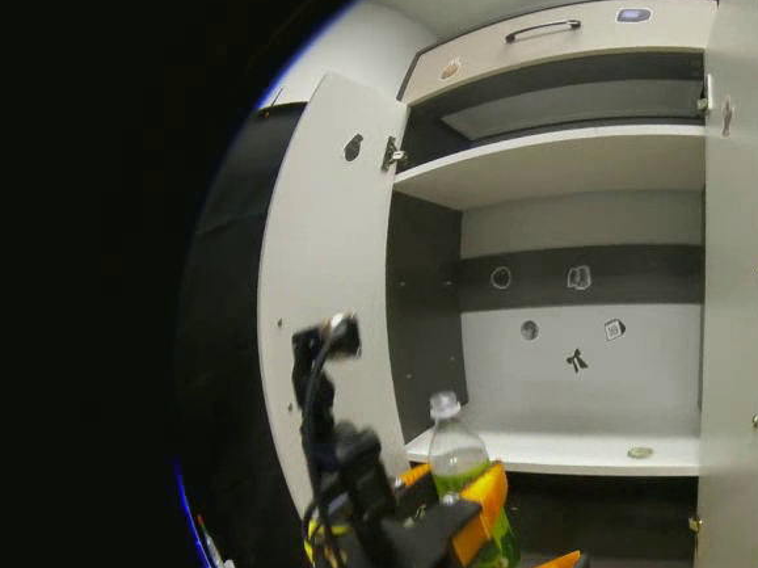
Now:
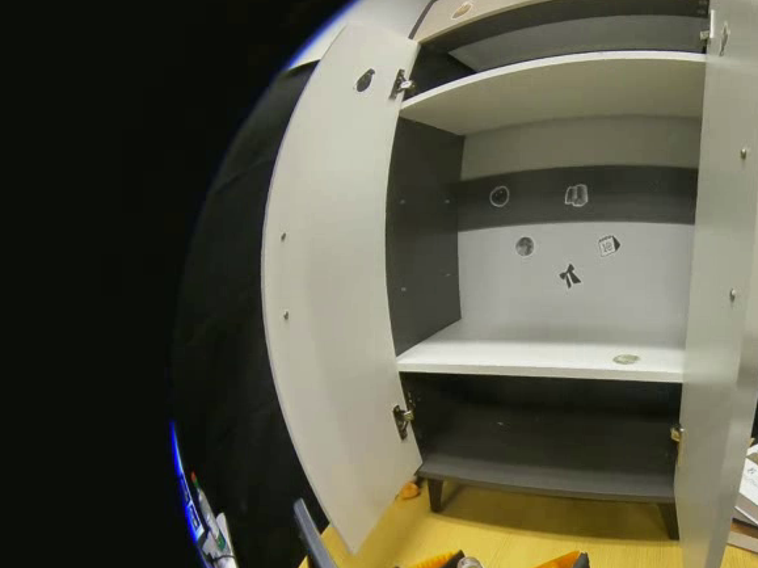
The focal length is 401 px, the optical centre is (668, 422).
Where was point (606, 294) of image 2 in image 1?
[615, 380]
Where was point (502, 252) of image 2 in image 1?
[507, 336]
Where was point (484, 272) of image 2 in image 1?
[490, 357]
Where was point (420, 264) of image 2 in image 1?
[423, 349]
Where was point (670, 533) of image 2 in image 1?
out of view
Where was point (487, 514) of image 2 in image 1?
out of view
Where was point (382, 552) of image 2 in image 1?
out of view
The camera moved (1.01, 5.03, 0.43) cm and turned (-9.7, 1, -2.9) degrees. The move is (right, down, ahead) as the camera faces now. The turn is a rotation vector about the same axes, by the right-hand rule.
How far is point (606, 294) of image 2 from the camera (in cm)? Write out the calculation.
Match in image 1: (615, 380)
Lens distortion: too large to triangulate
Depth ≈ 66.6 cm
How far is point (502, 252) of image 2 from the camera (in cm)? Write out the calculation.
Match in image 1: (507, 336)
Lens distortion: too large to triangulate
Depth ≈ 61.8 cm
